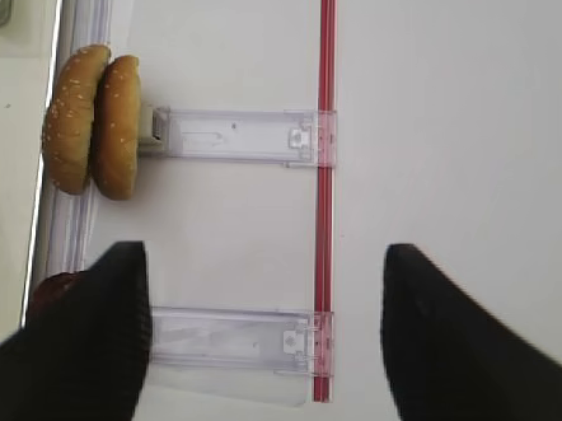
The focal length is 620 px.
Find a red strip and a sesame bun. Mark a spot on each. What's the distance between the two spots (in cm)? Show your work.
Red strip: at (323, 269), depth ≈ 40.4 cm
Sesame bun: at (69, 116), depth ≈ 33.8 cm
Offset in the image plane ≈ 17.5 cm
Depth offset = 40.4 - 33.8 = 6.6 cm
Total distance = sqrt(offset in the image plane^2 + depth offset^2) = sqrt(17.5^2 + 6.6^2) = 18.7 cm
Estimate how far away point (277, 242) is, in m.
0.41
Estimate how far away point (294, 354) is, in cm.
39.3
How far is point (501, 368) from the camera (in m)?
0.08
